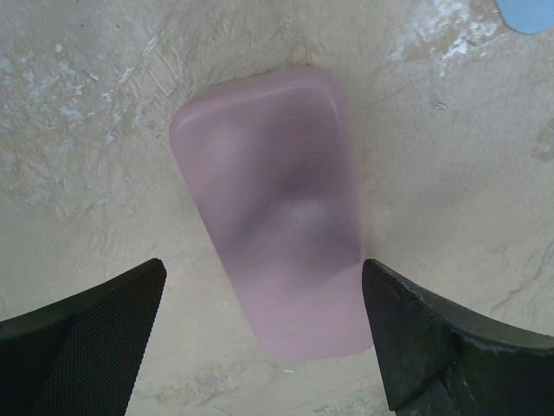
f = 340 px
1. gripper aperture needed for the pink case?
6.7 centimetres
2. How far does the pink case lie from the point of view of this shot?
12.8 centimetres
